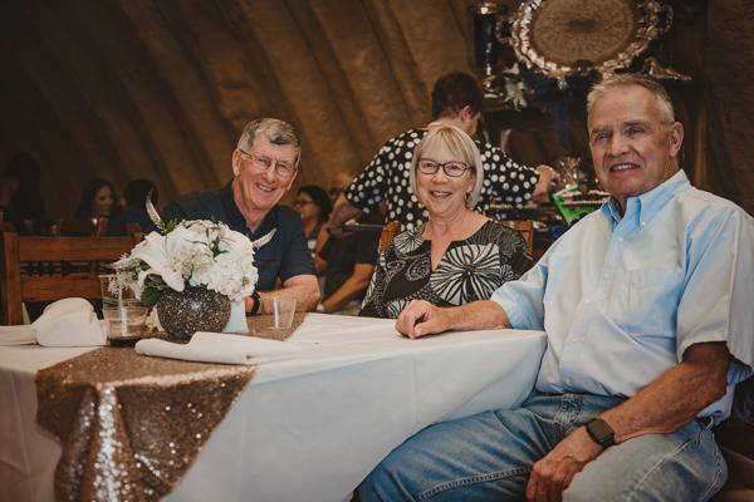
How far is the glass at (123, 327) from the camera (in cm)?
194.0
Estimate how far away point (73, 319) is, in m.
1.89
